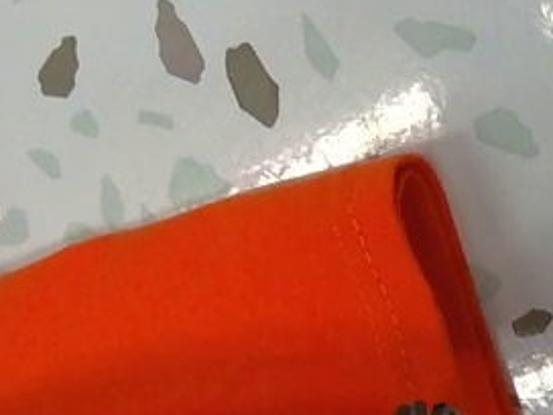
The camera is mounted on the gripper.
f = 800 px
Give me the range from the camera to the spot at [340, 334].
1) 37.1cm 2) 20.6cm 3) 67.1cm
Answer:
2
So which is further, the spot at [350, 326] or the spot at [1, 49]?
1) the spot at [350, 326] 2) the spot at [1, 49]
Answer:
2
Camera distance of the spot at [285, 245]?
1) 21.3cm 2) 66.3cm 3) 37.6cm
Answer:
1
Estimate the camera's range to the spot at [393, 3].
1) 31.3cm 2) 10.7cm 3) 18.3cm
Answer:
3
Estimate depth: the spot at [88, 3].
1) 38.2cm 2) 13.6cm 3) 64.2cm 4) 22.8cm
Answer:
4
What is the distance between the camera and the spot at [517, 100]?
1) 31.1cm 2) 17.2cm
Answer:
2
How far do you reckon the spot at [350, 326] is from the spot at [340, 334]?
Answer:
0.4cm
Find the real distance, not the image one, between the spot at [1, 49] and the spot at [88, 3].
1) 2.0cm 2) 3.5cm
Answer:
2
